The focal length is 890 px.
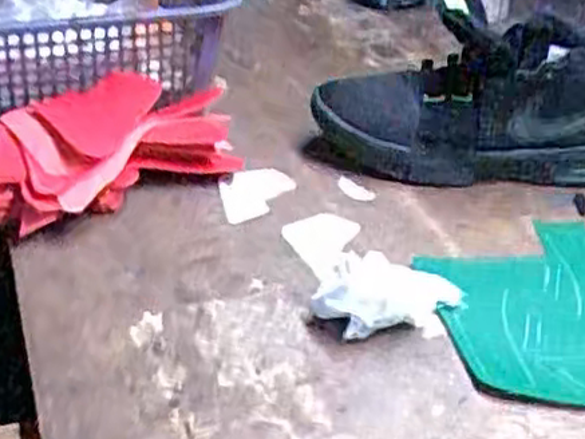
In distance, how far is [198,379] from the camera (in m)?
0.534

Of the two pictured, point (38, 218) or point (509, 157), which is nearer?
point (38, 218)

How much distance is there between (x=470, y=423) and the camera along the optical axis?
0.507 meters

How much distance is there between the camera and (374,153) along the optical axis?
785mm

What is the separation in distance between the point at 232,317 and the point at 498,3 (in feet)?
2.319

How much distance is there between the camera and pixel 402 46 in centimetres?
106.4

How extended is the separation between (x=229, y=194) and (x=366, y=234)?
0.391 feet

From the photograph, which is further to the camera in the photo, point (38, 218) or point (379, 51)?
point (379, 51)

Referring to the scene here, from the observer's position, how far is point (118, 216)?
2.239ft

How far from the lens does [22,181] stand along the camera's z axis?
0.643m

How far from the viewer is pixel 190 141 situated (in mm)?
720

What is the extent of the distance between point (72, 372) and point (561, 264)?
1.166 ft

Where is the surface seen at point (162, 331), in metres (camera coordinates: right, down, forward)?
(-0.083, 0.072, 0.574)

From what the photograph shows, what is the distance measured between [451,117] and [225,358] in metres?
0.310

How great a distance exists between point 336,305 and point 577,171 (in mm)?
298

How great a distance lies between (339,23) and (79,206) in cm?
57.8

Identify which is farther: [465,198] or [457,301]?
[465,198]

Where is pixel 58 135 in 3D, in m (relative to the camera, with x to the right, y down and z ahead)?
(-0.176, -0.063, 0.678)

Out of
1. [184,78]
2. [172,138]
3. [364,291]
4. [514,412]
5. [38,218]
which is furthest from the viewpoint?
[184,78]

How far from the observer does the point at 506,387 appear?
53.2cm

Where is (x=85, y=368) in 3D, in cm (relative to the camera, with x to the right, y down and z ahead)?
(-12.4, 8.9, 53.8)

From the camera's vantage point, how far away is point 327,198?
2.369 feet

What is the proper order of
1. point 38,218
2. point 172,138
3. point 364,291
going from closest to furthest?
point 364,291 < point 38,218 < point 172,138
